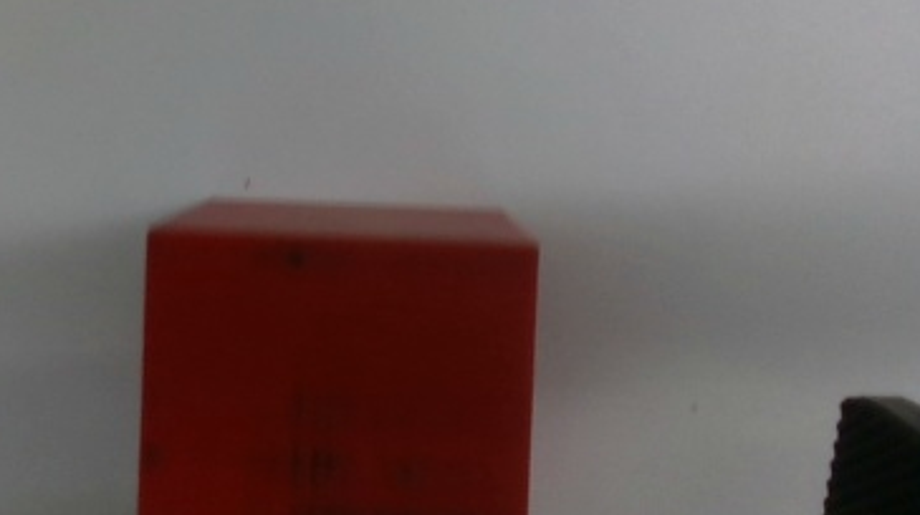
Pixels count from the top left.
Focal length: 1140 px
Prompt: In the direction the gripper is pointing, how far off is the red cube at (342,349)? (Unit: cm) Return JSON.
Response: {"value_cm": 3.6}

